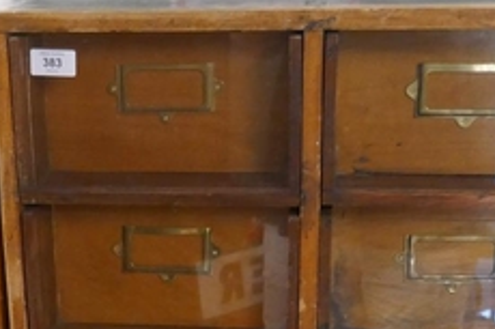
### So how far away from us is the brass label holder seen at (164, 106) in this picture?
4.2 feet.

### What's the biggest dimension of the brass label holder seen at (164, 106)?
0.3 feet.

